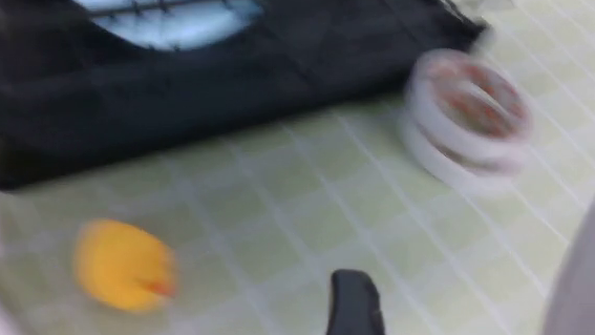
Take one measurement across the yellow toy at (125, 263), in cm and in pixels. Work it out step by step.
True size ~ 4.5 cm
Opposite edges: (115, 307), (135, 226)
Size in the image = sqrt((135 - 115)**2 + (307 - 226)**2) = 83 px
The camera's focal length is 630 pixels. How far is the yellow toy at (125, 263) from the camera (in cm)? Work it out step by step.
Depth = focal length * true size / size in the image = 630 * 4.5 / 83 = 34.2 cm
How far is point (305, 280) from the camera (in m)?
0.40
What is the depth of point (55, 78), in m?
0.41
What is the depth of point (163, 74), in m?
0.43
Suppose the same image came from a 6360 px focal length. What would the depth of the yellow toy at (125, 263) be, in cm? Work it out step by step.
Depth = focal length * true size / size in the image = 6360 * 4.5 / 83 = 344.8 cm
